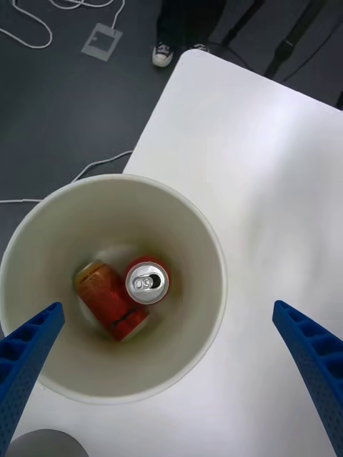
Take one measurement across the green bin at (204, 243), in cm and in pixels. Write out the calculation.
True size ≈ 20.5 cm
Edge pixels: (113, 174), (113, 402)
Apparent size = 402 − 174 = 228 px
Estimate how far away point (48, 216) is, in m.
0.282
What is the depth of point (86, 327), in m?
0.404
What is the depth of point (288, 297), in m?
0.525
